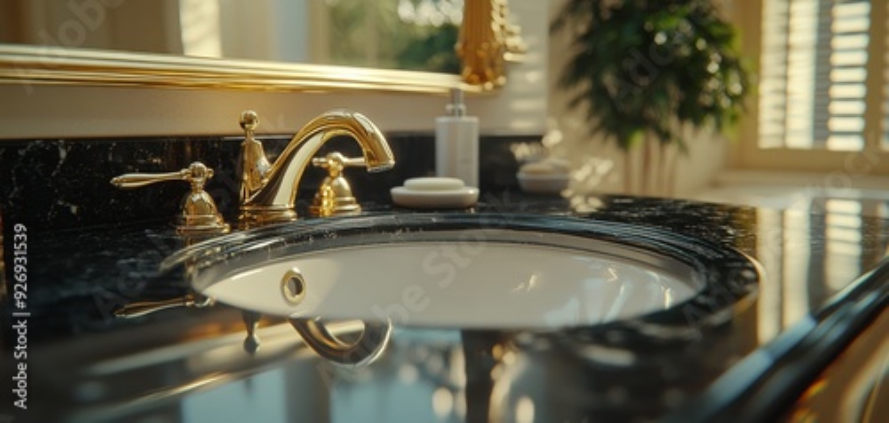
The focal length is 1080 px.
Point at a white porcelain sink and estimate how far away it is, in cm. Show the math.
Position in the image: (445, 274)
Edge pixels: (178, 258), (701, 279)
Size in the image = sqrt((701 - 178)**2 + (279 - 258)**2) = 523 px
Real size ~ 52.5 cm
Depth = focal length * real size / size in the image = 1080 * 52.5 / 523 = 108.4 cm
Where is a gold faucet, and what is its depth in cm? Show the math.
Position in the image: (294, 160)
Edge pixels: (240, 192), (374, 125)
Size in the image = sqrt((374 - 240)**2 + (192 - 125)**2) = 150 px
Real size ~ 15.4 cm
Depth = focal length * real size / size in the image = 1080 * 15.4 / 150 = 110.9 cm
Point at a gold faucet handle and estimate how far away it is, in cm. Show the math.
Position in the image: (192, 203)
Edge pixels: (121, 175), (228, 226)
Size in the image = sqrt((228 - 121)**2 + (226 - 175)**2) = 119 px
Real size ~ 11.5 cm
Depth = focal length * real size / size in the image = 1080 * 11.5 / 119 = 104.4 cm
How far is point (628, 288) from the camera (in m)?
1.010
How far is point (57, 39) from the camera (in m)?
1.020
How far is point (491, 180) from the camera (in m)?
1.511
